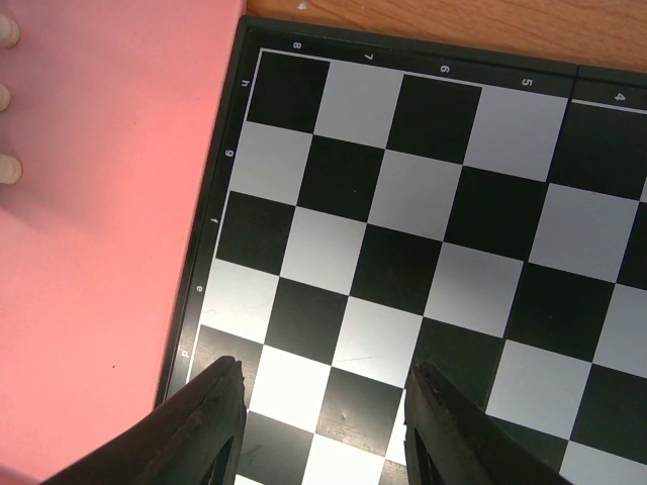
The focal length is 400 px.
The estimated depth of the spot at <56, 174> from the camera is 21.3 centimeters.
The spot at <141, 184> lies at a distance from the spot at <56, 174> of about 5.3 centimeters.
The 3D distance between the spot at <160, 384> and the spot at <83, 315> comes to 6.2 centimeters.
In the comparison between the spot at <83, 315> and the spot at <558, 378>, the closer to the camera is the spot at <558, 378>.
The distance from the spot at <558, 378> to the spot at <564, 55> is 13.2 centimeters.
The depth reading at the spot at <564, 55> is 16.4 centimeters.
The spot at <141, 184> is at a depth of 20.2 centimeters.
